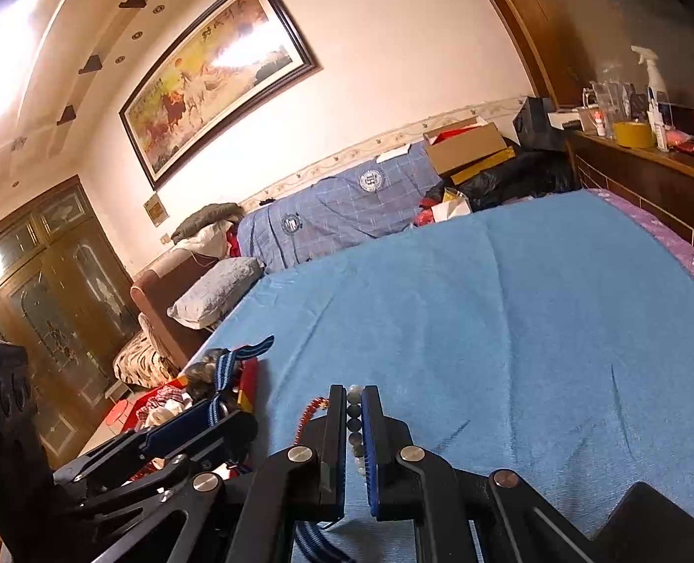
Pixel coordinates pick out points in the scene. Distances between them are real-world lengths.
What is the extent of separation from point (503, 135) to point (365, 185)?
2.812ft

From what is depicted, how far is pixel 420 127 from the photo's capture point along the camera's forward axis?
156.0 centimetres

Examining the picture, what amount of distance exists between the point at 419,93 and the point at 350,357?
167.7 centimetres

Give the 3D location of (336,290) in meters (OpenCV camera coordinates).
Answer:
(-0.019, 0.015, 0.538)

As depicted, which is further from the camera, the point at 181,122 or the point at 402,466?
the point at 181,122

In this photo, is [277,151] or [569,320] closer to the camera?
[569,320]

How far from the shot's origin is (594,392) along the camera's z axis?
0.17m

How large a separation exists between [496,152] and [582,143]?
387 millimetres

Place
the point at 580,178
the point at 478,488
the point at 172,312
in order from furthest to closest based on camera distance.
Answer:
the point at 172,312, the point at 580,178, the point at 478,488

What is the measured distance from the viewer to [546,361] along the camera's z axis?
221 mm

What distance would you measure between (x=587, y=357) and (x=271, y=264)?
6.179ft

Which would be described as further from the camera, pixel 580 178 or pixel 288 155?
pixel 288 155

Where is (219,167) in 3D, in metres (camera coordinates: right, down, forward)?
(-0.979, -0.907, 2.098)

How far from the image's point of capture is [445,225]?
0.59 m

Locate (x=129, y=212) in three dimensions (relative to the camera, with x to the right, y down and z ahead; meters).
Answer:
(-2.376, -0.836, 2.648)

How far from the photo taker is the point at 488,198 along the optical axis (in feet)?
3.48

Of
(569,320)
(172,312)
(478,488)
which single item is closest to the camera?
(478,488)

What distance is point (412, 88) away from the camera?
146.6cm

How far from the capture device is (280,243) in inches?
74.28

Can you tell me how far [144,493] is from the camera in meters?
0.08

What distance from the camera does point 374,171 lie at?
1.59m

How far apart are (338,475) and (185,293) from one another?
77.03 inches

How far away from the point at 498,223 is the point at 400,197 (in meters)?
1.07
